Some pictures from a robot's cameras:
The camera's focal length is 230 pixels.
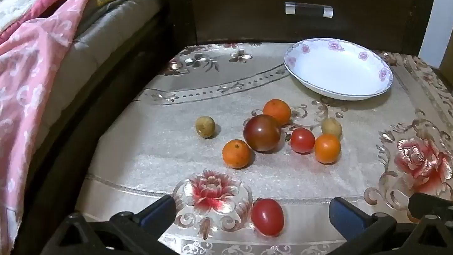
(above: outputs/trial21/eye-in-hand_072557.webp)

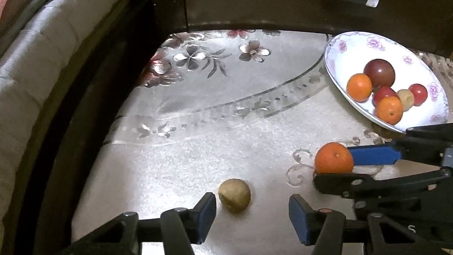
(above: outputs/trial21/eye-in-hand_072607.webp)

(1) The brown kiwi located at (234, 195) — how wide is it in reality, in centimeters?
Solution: About 2.7 cm.
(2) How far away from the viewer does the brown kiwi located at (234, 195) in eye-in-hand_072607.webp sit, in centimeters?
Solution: About 17.1 cm.
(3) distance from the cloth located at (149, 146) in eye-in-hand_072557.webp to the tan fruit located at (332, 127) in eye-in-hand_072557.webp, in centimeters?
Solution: About 22.4 cm.
